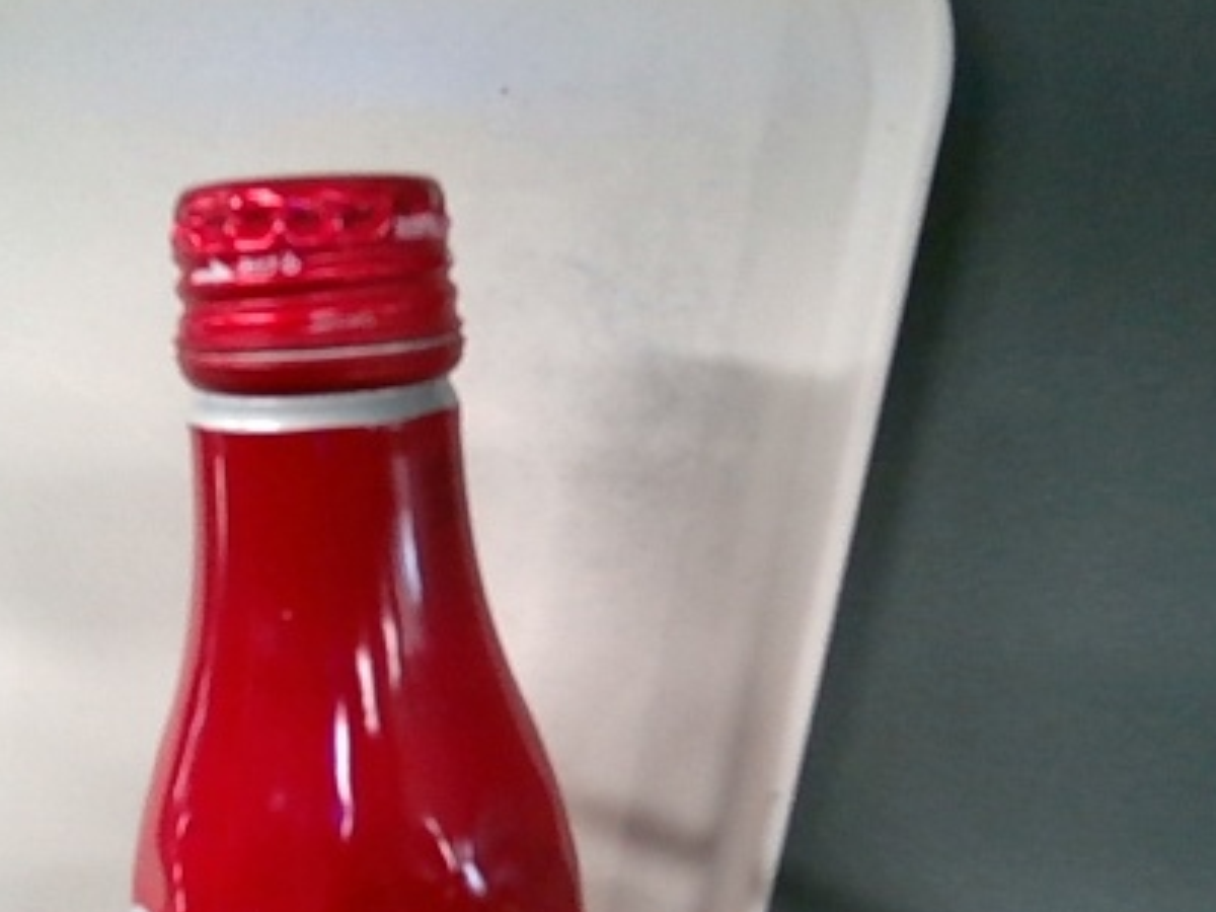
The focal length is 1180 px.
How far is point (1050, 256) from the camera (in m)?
0.17
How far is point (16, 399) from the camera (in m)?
0.23
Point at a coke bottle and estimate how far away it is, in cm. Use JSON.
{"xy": [357, 801], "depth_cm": 11.0}
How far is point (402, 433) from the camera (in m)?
0.11
